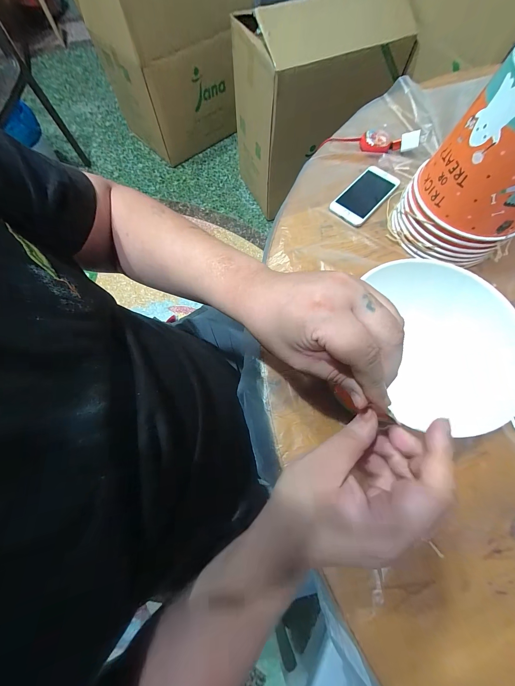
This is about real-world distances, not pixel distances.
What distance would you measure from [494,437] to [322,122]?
4.038ft

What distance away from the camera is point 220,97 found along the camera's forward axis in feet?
4.60

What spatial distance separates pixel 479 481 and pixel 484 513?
0.03m

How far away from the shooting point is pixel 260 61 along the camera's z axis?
2.890 ft

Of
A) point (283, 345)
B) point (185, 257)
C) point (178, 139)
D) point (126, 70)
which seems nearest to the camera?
point (283, 345)

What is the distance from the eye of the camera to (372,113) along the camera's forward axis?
0.54 metres

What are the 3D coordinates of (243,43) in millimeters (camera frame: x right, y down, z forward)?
(-51, -1100, 925)

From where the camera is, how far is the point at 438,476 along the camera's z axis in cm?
15.3

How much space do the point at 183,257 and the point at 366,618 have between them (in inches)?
16.40

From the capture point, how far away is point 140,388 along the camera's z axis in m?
0.24

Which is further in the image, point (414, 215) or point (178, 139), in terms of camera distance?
point (178, 139)

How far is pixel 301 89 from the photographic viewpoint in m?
0.89

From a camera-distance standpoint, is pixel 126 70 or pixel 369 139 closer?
pixel 369 139

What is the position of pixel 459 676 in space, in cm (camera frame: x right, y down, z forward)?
(19.5, 32.2, 24.3)

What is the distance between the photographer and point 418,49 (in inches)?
37.04

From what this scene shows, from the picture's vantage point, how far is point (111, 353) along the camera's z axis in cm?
23.0

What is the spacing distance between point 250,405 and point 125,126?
2.10m

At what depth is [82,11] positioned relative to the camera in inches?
42.94

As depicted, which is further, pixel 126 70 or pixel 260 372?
pixel 126 70

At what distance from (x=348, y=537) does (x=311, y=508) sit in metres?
0.03

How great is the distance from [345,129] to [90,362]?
69.0 centimetres

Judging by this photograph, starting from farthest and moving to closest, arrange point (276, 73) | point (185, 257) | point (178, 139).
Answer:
point (178, 139), point (276, 73), point (185, 257)

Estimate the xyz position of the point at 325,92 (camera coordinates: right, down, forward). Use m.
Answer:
(0.245, -0.901, 0.906)
